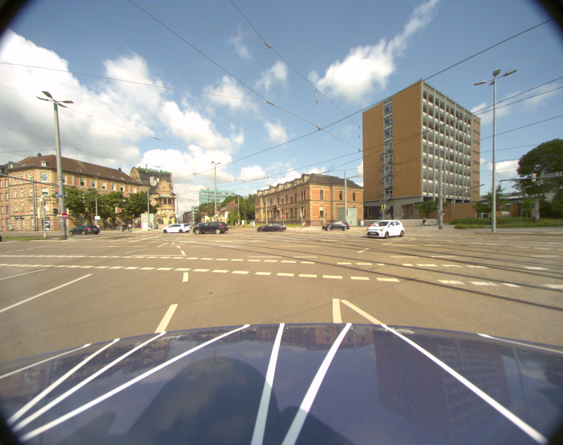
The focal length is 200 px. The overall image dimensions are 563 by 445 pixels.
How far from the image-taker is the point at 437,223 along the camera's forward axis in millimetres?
40790

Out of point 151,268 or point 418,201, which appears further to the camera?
point 418,201

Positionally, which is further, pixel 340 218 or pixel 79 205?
pixel 79 205

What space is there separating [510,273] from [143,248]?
17.9 meters

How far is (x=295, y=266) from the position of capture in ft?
24.2

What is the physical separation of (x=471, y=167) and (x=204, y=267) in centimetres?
9267

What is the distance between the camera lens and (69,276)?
6.72 meters

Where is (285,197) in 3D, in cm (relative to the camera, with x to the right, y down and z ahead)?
(81, -841, 6128)

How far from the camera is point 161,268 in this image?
24.2 feet

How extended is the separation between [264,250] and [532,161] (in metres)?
77.5

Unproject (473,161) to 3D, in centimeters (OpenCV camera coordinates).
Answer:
(6616, -2194, 6844)

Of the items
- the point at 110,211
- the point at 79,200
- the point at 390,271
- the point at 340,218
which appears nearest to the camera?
the point at 390,271

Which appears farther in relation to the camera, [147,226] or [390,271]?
[147,226]

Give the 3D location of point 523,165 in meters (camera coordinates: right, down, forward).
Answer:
(62.75, -15.42, 51.53)

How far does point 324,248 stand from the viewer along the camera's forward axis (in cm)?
1175

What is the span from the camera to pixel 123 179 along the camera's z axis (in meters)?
64.6

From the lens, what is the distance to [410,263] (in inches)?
294

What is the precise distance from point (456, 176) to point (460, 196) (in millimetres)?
6828

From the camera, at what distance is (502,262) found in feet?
24.0

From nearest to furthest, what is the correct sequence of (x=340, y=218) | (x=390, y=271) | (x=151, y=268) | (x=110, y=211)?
(x=390, y=271) < (x=151, y=268) < (x=340, y=218) < (x=110, y=211)

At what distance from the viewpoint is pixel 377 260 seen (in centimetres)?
808

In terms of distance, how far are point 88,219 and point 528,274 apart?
258ft

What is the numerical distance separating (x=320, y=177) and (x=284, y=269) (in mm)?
47192
